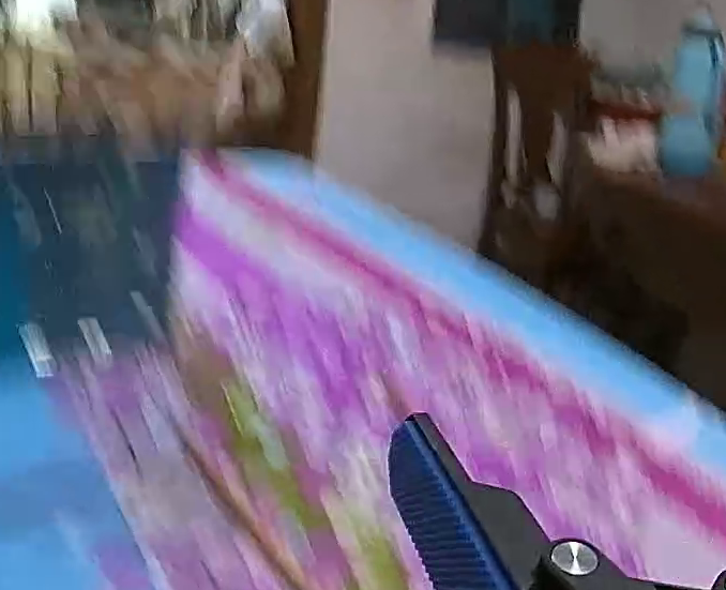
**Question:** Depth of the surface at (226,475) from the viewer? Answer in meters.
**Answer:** 0.306

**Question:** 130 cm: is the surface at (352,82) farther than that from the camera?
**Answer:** yep

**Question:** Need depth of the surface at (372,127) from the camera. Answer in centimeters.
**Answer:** 179.6

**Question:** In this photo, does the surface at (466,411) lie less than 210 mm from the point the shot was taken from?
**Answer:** nope

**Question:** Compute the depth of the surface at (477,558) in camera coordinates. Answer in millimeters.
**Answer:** 84

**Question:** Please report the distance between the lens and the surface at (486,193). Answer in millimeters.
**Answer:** 2127

